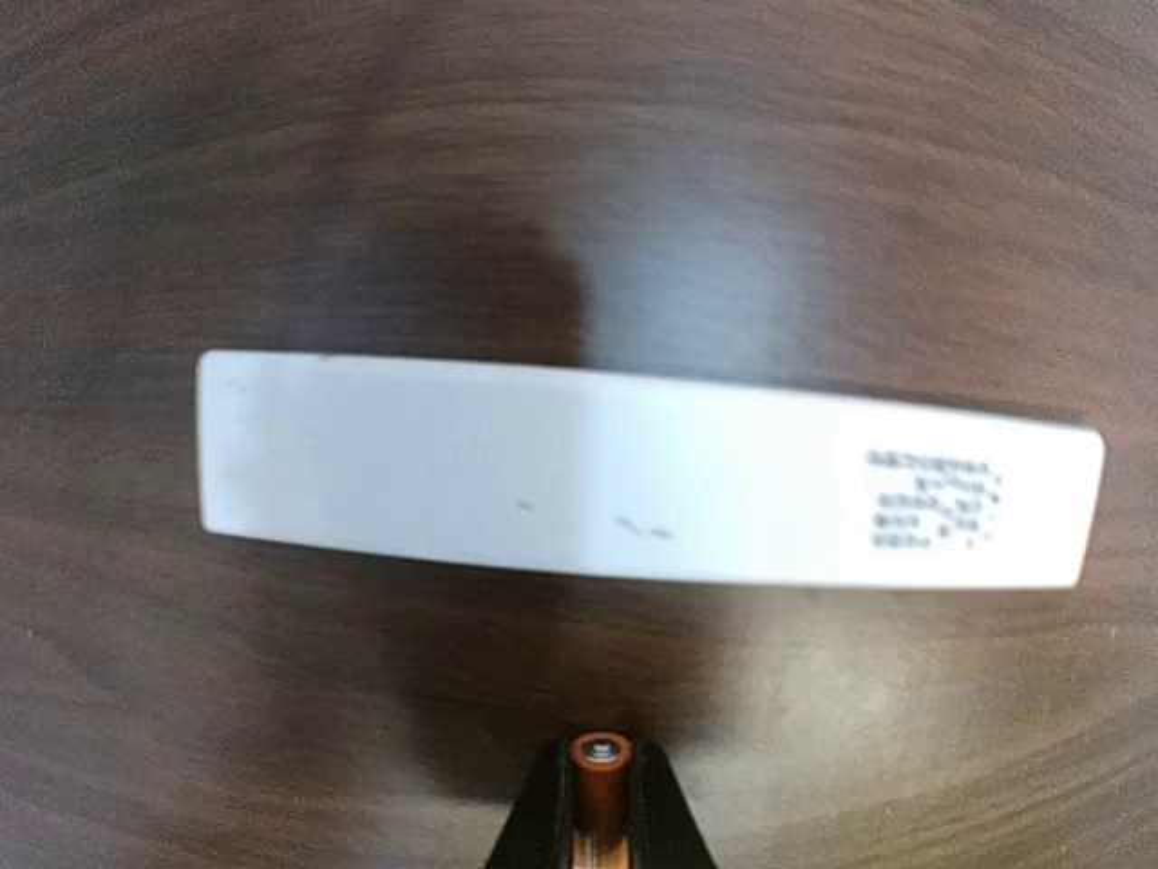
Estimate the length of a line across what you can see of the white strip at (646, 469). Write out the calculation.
Physical size: about 2.8 cm
Opposite edges: (637, 577), (654, 378)
Size in pixels = sqrt((654 - 637)^2 + (577 - 378)^2) = 200 px
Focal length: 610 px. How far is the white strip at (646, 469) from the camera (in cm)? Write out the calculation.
Distance from the camera = focal length * physical size / size in pixels = 610 * 2.8 / 200 = 8.5 cm
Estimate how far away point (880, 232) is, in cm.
8.0
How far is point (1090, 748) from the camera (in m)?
0.101
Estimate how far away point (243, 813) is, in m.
0.097
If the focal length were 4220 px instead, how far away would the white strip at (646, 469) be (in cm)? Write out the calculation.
Distance from the camera = focal length * physical size / size in pixels = 4220 * 2.8 / 200 = 59.1 cm
